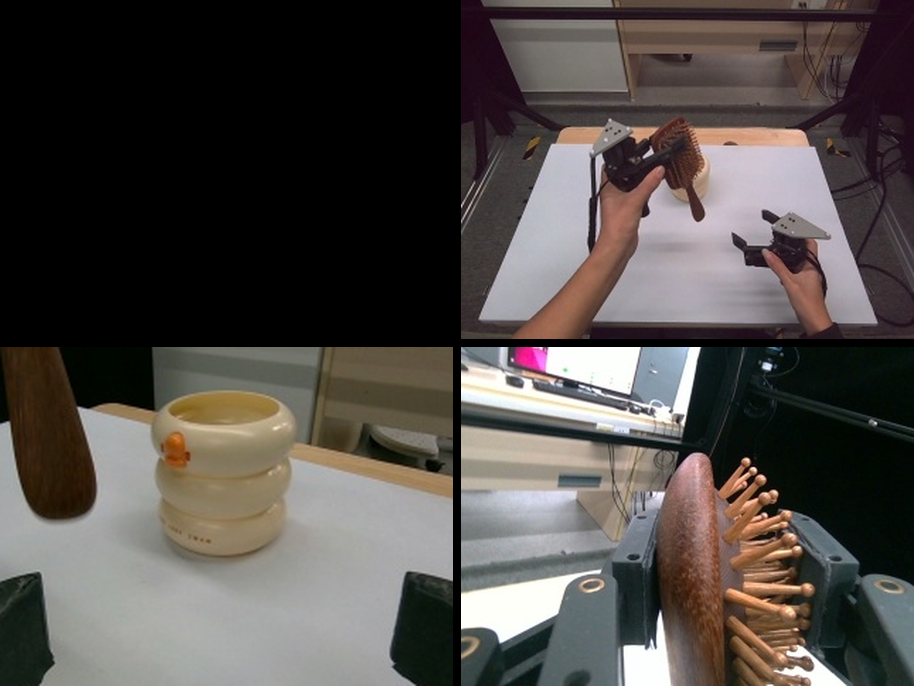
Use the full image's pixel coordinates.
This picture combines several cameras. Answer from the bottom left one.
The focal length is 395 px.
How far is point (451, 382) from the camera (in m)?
1.156
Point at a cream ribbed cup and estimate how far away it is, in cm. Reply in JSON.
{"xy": [223, 474], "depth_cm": 25.6}
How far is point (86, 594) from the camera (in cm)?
27.7
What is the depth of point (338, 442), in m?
1.670
